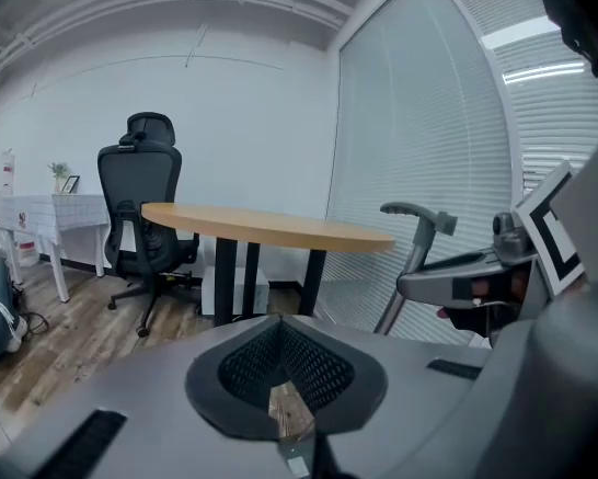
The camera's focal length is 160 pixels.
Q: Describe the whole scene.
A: A wood-topped table with dark legs stands in the middle of a room with a wood-look floor, with a black high-backed office chair beside it. A small table with a pale checked cloth and a plant is on the left, and glass panels with blinds are on the right. Grey equipment fills the foreground, and a black-and-white square marker is at the right edge.
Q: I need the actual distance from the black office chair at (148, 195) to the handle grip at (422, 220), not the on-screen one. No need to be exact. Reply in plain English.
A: The 3D distance between the black office chair at (148, 195) and the handle grip at (422, 220) comes to 926 millimeters.
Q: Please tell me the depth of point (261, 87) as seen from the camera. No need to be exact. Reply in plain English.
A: Point (261, 87) is at a depth of 1027 millimeters.
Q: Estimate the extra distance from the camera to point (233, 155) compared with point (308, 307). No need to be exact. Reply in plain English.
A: Compared with point (308, 307), point (233, 155) is farther from the lens by 359 millimeters.
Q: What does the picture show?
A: A wide-angle view of an office-like room with a round wooden table, an office chair and grey gripper equipment close to the camera.
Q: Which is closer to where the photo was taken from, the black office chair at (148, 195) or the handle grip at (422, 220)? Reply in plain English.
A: In the comparison between the black office chair at (148, 195) and the handle grip at (422, 220), the closer to the camera is the handle grip.
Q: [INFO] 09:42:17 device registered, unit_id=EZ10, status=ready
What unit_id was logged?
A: The logged unit_id is EZ10.
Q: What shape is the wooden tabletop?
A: Round
